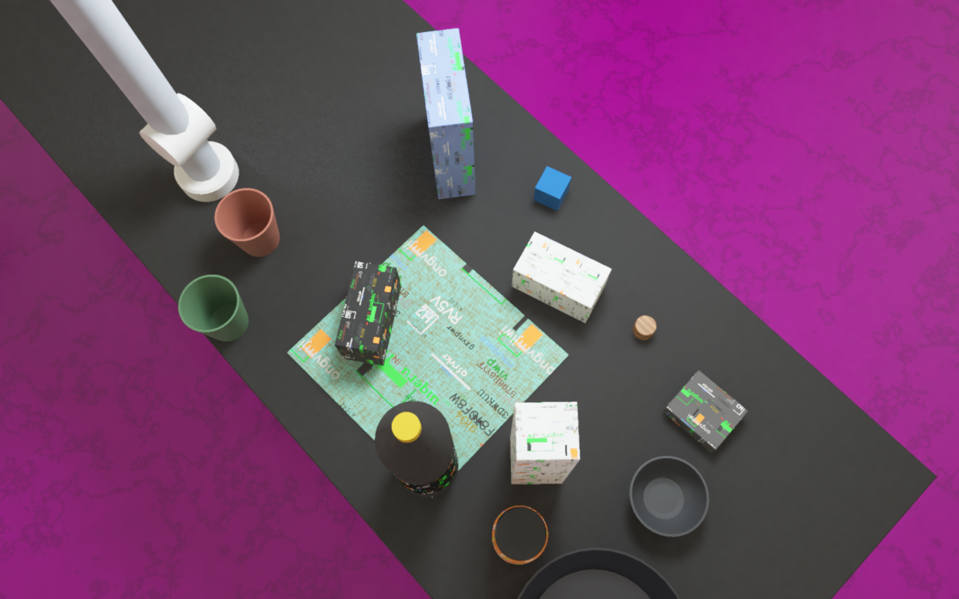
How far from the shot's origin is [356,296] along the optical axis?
114.3 centimetres

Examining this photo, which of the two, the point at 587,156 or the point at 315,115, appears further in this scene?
the point at 587,156

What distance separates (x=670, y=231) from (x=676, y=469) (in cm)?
95.3

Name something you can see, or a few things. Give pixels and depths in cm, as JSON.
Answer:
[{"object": "cube", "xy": [552, 188], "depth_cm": 123.5}, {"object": "box", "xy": [448, 111], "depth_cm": 108.2}]

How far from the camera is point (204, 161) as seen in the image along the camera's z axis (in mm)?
1214

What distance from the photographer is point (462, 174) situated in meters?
1.210

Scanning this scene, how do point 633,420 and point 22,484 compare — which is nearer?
point 633,420

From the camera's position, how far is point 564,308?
1.196m

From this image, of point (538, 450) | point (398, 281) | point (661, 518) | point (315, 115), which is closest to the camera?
point (538, 450)

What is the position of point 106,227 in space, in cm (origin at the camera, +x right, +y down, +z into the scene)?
(-92.7, -17.8, 197.9)

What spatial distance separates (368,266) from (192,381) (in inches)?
34.82

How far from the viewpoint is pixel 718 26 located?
215.4cm

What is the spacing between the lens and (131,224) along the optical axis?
127.1 centimetres

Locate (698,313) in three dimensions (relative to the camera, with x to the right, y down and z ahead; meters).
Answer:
(0.333, 0.021, 1.209)

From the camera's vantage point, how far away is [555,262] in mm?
1163

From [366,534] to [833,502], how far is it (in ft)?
3.238

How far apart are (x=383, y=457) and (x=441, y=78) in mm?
525

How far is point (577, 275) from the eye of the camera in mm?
1156
